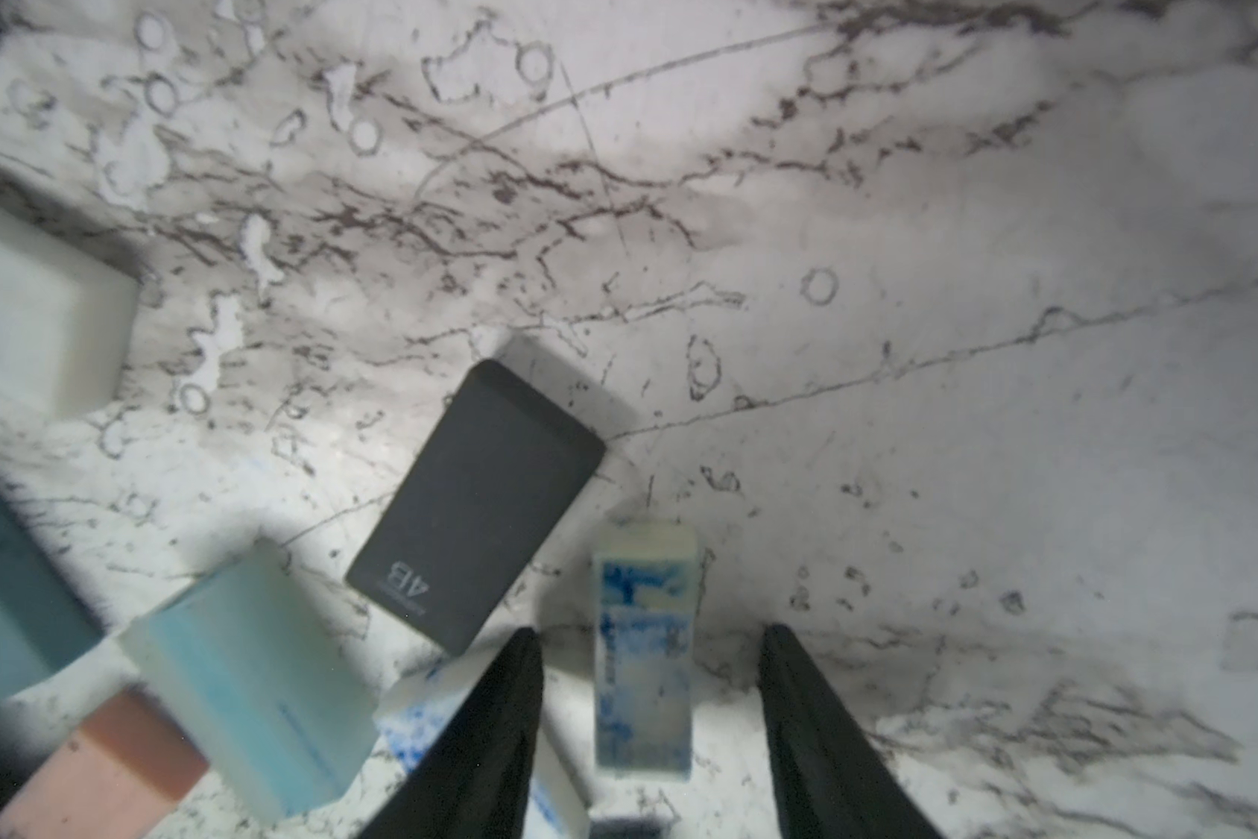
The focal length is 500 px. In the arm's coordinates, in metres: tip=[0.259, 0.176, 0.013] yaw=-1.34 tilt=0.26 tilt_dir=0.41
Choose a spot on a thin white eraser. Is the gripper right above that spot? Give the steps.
Thin white eraser: pixel (77, 321)
Spot straight below the gripper: (655, 664)
Gap right in the image ≈ -0.092 m
Gap up in the image ≈ 0.061 m
Image right, in the arm's axes = (cos(yaw), sin(yaw)) = (cos(-1.34), sin(-1.34)) = (0.229, -0.973)
Image up, in the arm's axes = (-sin(yaw), cos(yaw)) = (0.973, 0.229)
Move = gap right × image right + gap up × image up = -0.092 × (0.229, -0.973) + 0.061 × (0.973, 0.229) = (0.038, 0.103) m
Target = tip + move = (0.259, 0.176) + (0.038, 0.103) = (0.297, 0.279) m
Length of the move = √(0.038² + 0.103²) = 0.110 m
Lined up (within 0.02 m)? 0.110 ≥ 0.02, so no
